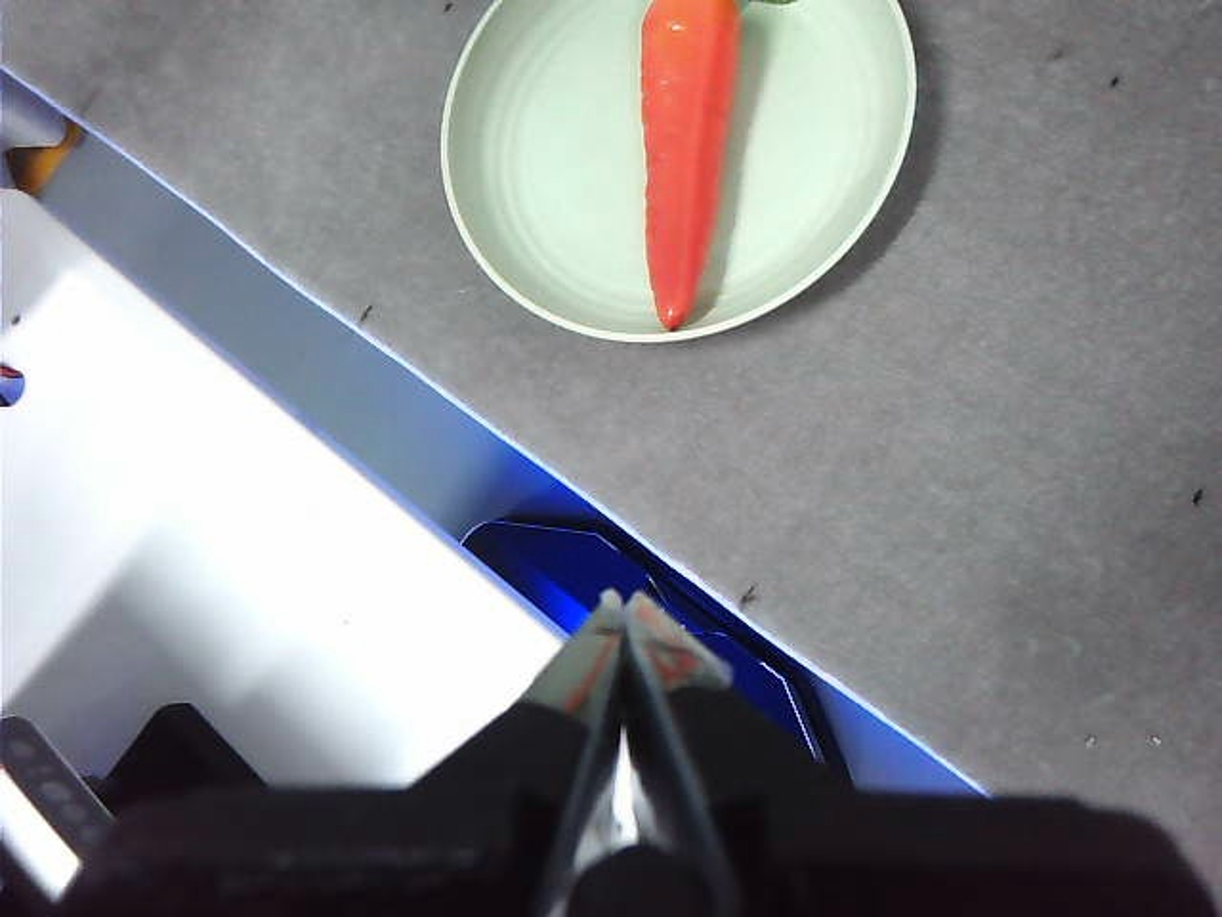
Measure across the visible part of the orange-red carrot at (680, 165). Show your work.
True size ≈ 3.2 cm
Edge pixels: (644, 164), (722, 168)
Size in the image = √((722 - 644)² + (168 - 164)²) = 78 px
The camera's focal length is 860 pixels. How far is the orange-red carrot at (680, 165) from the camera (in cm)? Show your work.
Distance = focal length · true size / size in the image = 860 · 3.2 / 78 = 35.3 cm
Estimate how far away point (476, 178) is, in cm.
38.4
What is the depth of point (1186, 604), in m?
0.300
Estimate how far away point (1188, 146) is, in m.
0.325
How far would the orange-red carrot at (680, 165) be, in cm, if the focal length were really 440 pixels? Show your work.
Distance = focal length · true size / size in the image = 440 · 3.2 / 78 = 18.1 cm
